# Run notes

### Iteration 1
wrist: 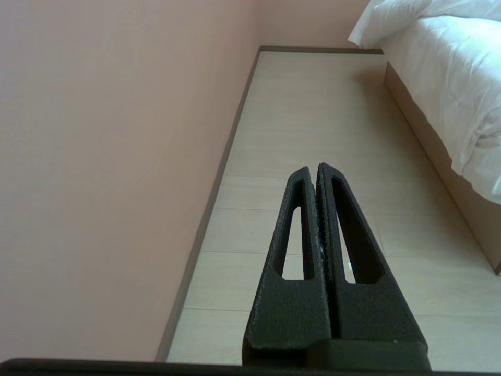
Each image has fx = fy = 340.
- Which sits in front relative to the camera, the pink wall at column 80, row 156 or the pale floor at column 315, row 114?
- the pink wall
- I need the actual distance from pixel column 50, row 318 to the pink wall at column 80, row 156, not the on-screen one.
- 19.8 cm
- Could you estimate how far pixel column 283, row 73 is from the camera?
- 227.9 cm
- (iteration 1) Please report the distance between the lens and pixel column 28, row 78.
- 37.2 cm
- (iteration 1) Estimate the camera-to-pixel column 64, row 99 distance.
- 42.8 cm

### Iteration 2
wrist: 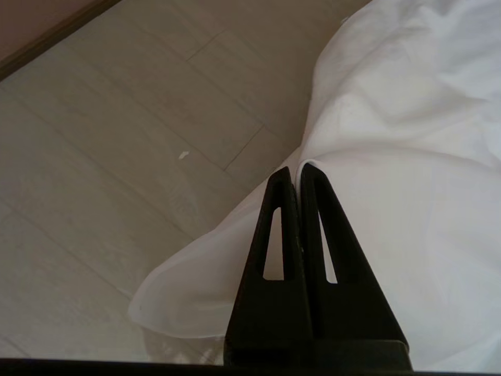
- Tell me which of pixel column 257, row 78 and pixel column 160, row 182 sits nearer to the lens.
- pixel column 160, row 182
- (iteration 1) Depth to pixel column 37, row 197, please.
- 38.7 cm
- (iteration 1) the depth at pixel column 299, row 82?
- 214.8 cm
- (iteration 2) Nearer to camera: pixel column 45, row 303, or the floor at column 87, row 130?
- pixel column 45, row 303
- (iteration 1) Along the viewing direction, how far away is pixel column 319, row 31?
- 263.7 cm
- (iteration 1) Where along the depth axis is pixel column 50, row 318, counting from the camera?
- 41.4 cm
